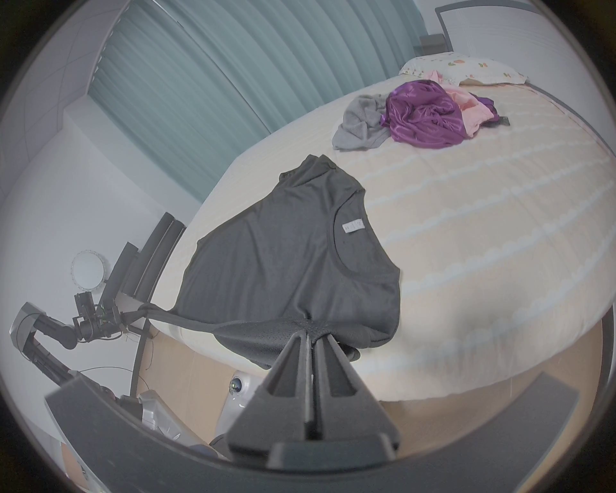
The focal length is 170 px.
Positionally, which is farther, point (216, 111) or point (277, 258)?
point (216, 111)

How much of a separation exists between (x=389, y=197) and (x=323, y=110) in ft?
3.144

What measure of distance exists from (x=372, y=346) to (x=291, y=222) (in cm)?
26.7

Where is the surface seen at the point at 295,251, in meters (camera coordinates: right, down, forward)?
(-0.023, 0.009, 0.294)

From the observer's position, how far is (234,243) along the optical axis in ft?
1.406

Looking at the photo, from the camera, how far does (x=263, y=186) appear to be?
55.5 cm

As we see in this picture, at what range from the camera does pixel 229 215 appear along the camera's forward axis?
0.580 meters

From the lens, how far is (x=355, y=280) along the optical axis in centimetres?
21.0

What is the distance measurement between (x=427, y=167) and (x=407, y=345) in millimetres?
289

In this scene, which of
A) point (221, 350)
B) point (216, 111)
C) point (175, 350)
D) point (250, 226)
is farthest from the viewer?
point (216, 111)

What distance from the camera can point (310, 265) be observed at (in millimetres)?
261

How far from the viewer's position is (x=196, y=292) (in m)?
0.403

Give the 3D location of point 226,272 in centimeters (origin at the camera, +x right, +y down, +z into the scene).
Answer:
(-19.7, 6.3, 37.4)

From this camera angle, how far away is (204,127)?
141.0 centimetres

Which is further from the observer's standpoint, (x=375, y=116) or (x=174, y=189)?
(x=174, y=189)

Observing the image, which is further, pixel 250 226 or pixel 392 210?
pixel 250 226

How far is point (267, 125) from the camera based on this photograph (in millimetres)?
1401

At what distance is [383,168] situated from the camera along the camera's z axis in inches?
11.90

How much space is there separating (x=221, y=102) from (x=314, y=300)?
1.974m

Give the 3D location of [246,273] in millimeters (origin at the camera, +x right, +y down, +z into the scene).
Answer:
(-128, 56, 333)

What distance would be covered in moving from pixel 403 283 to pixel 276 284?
19.3cm

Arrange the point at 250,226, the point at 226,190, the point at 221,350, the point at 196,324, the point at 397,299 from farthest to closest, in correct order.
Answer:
1. the point at 226,190
2. the point at 250,226
3. the point at 196,324
4. the point at 221,350
5. the point at 397,299

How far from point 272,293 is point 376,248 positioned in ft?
0.583
